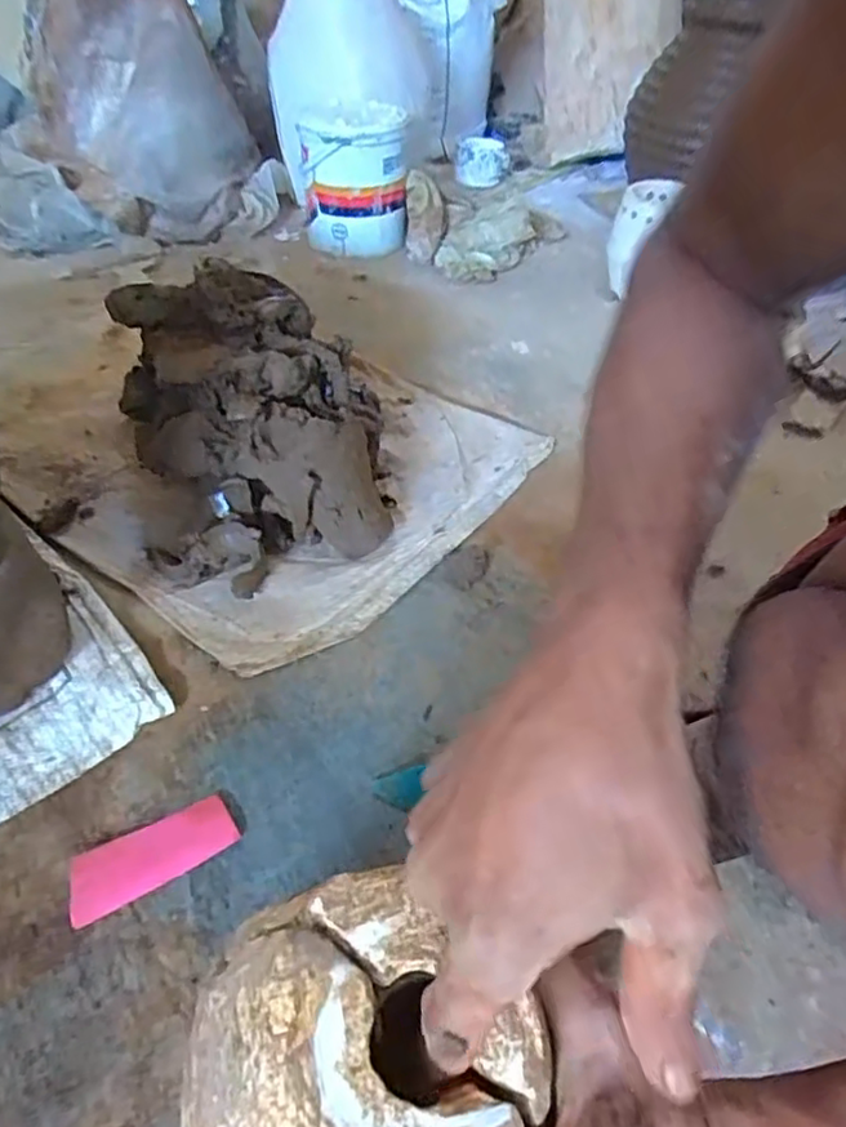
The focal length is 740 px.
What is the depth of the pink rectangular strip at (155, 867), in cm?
50.9
